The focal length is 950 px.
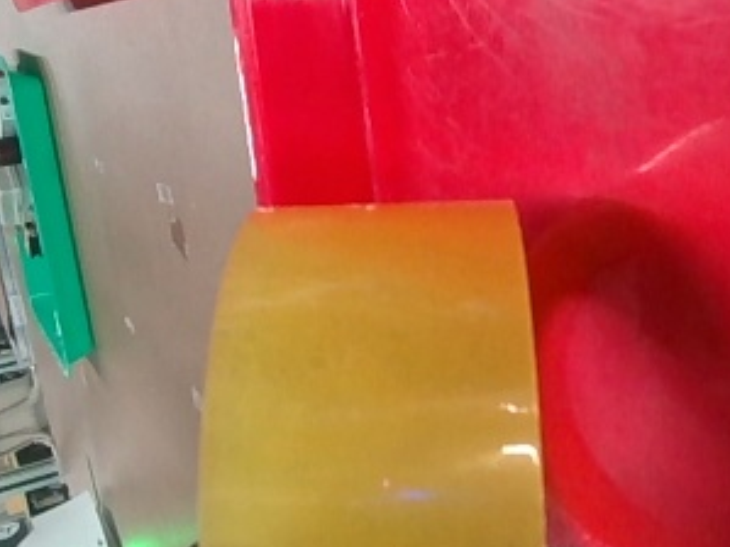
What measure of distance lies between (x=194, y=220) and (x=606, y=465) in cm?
34.3

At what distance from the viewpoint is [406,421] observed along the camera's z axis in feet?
0.42

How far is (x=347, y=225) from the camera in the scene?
160 millimetres

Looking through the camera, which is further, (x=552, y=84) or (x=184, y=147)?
(x=184, y=147)

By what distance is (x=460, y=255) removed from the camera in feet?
0.49

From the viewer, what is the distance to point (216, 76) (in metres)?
0.42

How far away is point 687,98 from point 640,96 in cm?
1.2

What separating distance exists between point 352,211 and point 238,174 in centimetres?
25.8

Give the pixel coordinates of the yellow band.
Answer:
[377, 494]

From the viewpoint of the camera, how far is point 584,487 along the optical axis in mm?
217

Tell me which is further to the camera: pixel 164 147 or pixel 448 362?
pixel 164 147

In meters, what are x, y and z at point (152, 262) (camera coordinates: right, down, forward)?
(-0.137, -0.007, 0.631)

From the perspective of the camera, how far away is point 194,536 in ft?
2.37

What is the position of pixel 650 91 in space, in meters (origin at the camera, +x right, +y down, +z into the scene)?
(0.052, -0.033, 0.167)

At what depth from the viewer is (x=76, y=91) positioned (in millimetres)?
758

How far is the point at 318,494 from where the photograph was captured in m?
0.13

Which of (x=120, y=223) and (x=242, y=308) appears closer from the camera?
(x=242, y=308)

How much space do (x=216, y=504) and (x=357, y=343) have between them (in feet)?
0.10
